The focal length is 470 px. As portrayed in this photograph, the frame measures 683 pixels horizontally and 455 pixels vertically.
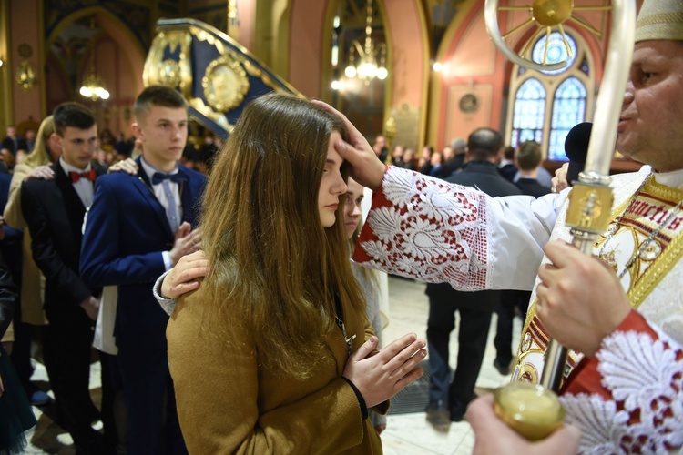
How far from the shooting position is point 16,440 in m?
1.79

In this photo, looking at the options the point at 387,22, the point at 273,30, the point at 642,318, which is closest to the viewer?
the point at 642,318

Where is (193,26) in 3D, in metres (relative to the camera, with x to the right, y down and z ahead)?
(-2.05, -2.78, 6.57)

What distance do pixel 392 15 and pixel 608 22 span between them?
484cm

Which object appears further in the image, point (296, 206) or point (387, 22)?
point (387, 22)

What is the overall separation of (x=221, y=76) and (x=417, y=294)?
3.94 m

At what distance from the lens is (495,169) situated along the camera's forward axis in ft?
11.6

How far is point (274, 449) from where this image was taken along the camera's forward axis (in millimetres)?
1021

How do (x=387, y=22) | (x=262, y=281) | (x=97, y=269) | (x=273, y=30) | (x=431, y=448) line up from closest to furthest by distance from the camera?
(x=262, y=281) < (x=97, y=269) < (x=431, y=448) < (x=273, y=30) < (x=387, y=22)

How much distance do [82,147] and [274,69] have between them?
18.1 ft

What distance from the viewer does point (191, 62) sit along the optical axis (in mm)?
6703

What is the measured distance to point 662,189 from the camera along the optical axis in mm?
1008

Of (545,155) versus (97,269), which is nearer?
(97,269)

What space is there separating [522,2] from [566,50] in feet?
39.0

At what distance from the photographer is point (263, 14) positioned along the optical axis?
773 cm

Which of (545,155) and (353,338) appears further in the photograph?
(545,155)

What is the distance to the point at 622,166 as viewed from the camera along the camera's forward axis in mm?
9789

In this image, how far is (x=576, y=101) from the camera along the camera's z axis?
37.8ft

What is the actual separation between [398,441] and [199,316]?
2344mm

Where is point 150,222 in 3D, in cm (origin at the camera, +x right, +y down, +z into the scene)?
(-91, -2, 226)

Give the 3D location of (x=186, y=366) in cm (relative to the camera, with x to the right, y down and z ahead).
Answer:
(-34, 30, 103)

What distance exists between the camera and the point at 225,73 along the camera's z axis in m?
6.46

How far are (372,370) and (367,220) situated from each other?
0.42 m
